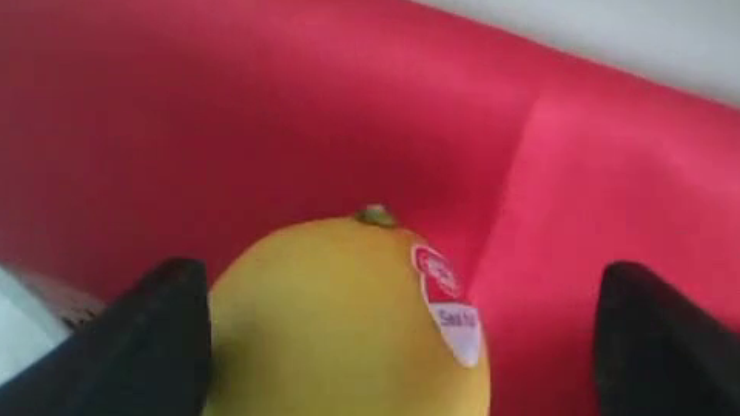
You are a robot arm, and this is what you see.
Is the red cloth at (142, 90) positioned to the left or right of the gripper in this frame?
left
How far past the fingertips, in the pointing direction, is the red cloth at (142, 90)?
around 7.2 centimetres
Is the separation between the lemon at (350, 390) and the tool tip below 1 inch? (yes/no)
yes
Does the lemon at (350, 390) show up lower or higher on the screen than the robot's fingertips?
lower
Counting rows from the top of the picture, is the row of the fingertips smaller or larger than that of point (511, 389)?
smaller
